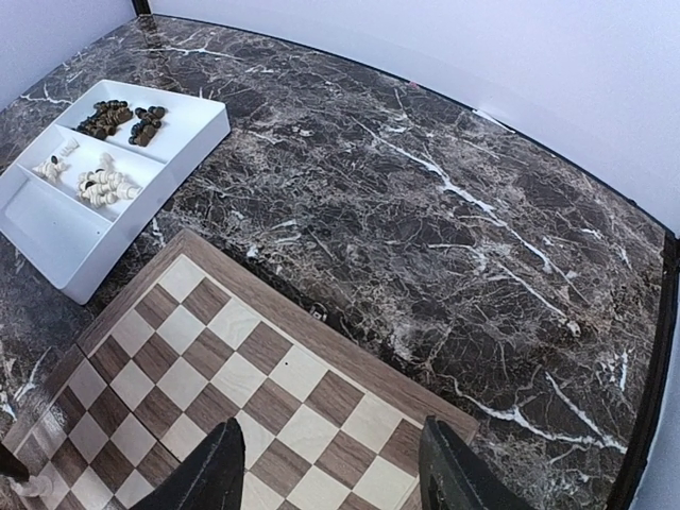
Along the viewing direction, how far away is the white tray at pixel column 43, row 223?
About 34.1 cm.
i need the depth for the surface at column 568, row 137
About 39.2 cm.
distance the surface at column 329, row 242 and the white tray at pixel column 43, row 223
About 34.4 cm.
